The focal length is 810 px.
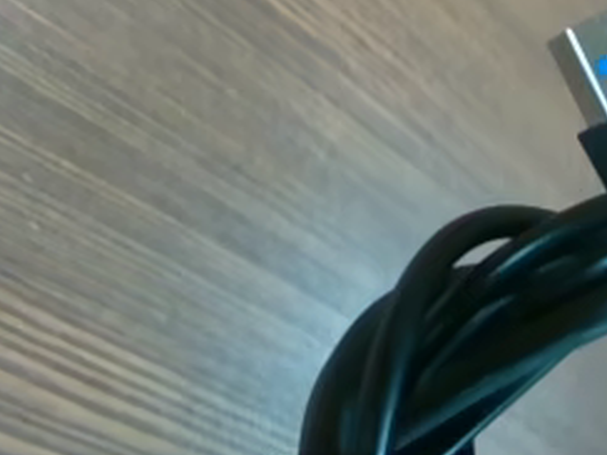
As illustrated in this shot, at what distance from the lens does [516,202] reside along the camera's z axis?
1.113ft

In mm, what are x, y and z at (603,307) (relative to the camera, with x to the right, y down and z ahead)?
(33, 9, 87)

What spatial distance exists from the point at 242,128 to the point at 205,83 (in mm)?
20

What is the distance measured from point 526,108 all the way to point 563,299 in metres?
0.260

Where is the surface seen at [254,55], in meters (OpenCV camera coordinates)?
(-0.016, -0.058, 0.276)

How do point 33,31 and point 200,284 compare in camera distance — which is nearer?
point 33,31

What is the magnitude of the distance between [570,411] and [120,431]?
0.216m

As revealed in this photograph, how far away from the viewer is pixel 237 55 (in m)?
0.273

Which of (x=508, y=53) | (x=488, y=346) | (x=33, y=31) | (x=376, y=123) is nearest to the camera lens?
(x=488, y=346)

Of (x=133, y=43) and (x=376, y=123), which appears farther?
(x=376, y=123)

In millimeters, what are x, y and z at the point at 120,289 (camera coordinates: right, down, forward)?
(-60, 21, 271)

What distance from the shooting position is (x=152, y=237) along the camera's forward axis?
0.895 feet

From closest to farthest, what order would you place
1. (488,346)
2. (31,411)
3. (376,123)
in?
(488,346)
(31,411)
(376,123)

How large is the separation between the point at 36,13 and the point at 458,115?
0.161m

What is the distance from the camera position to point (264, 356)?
0.301 m

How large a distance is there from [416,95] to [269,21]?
6.6cm

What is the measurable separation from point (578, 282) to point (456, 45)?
0.238m

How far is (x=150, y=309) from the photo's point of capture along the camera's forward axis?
27.8 centimetres

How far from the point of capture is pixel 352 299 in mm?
313

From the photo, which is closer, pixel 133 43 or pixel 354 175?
pixel 133 43

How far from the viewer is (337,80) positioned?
0.291 meters

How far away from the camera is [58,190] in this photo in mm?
256

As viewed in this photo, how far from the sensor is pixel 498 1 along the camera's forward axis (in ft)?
1.036
